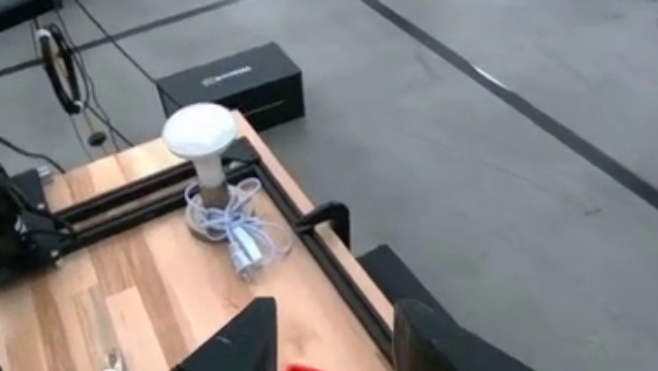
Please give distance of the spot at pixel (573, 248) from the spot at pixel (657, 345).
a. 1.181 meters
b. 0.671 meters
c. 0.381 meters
c
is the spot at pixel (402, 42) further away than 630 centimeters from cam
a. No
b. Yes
a
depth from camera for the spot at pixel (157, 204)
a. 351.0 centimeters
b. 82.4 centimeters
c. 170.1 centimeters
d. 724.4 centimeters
b
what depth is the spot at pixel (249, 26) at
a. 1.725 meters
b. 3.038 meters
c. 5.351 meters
b
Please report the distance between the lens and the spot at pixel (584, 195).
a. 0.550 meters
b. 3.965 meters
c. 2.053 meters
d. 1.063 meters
c
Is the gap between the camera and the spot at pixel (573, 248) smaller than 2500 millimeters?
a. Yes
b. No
a
